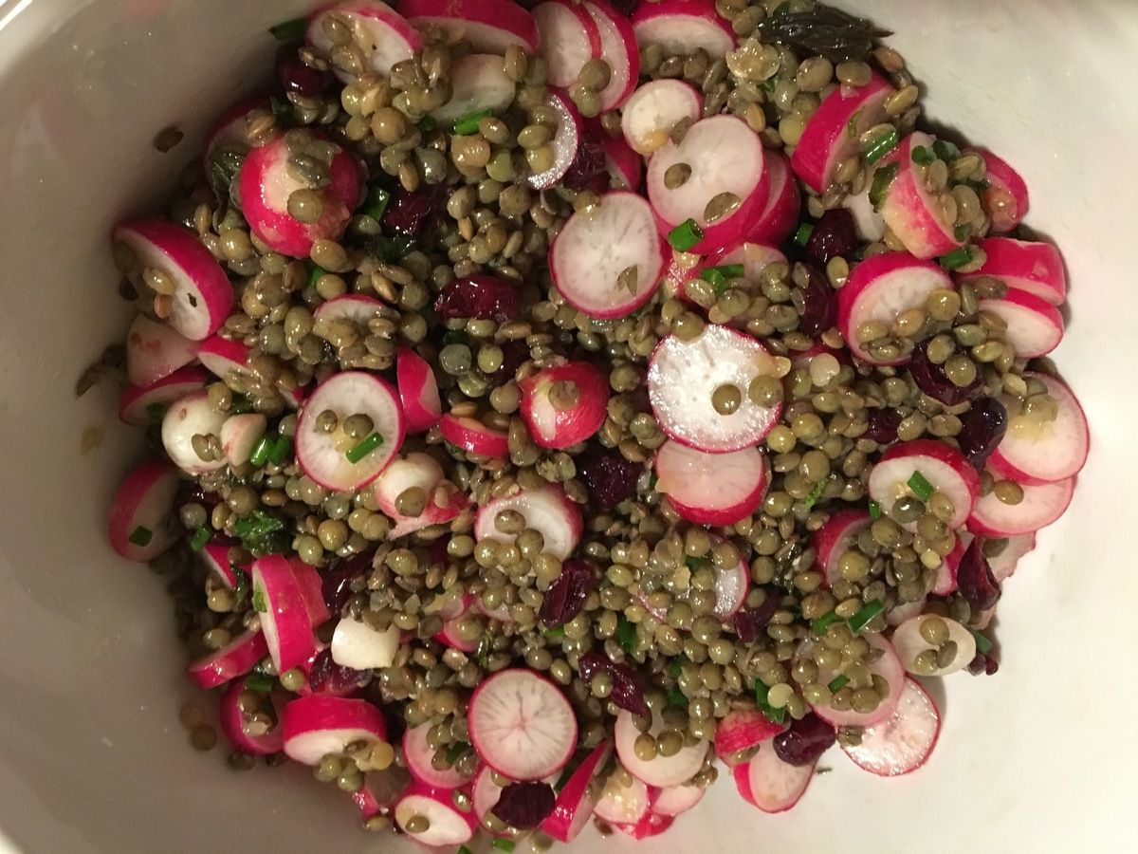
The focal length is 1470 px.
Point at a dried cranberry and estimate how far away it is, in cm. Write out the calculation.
Location: (478, 298)
Opposite edges: (434, 301), (517, 298)
Apparent size = sqrt((517 - 434)^2 + (301 - 298)^2) = 83 px
Real size: about 1.5 cm
Depth = focal length * real size / apparent size = 1470 * 1.5 / 83 = 26.6 cm
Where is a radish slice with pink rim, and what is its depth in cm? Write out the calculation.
Location: (609, 256)
Opposite edges: (581, 309), (638, 195)
Apparent size = sqrt((638 - 581)^2 + (309 - 195)^2) = 127 px
Real size: about 2.3 cm
Depth = focal length * real size / apparent size = 1470 * 2.3 / 127 = 26.6 cm
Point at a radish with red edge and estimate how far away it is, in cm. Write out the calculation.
Location: (712, 178)
Opposite edges: (690, 250), (738, 118)
Apparent size = sqrt((738 - 690)^2 + (250 - 118)^2) = 140 px
Real size: about 2.5 cm
Depth = focal length * real size / apparent size = 1470 * 2.5 / 140 = 26.2 cm
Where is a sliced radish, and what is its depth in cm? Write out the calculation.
Location: (699, 383)
Opposite edges: (664, 340), (758, 442)
Apparent size = sqrt((758 - 664)^2 + (442 - 340)^2) = 139 px
Real size: about 2.6 cm
Depth = focal length * real size / apparent size = 1470 * 2.6 / 139 = 27.5 cm
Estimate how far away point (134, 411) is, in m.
0.275
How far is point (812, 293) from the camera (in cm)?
26.4
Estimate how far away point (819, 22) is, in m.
0.253
